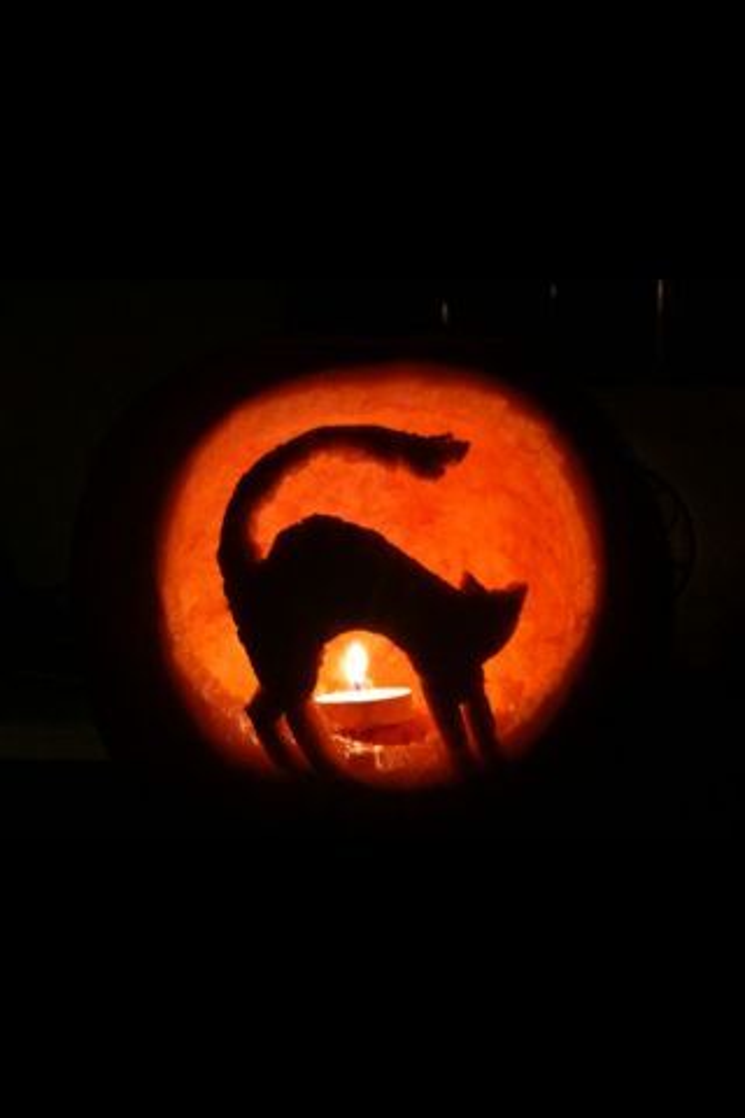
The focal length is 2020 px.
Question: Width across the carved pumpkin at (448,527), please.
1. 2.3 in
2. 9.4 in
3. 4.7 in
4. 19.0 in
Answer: 2.

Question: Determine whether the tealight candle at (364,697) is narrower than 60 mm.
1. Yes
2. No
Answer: 1.

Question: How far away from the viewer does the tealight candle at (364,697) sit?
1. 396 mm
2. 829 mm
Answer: 2.

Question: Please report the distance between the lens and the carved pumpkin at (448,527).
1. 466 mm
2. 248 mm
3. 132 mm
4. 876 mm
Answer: 4.

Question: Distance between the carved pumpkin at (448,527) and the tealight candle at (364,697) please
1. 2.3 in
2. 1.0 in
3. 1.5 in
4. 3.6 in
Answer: 4.

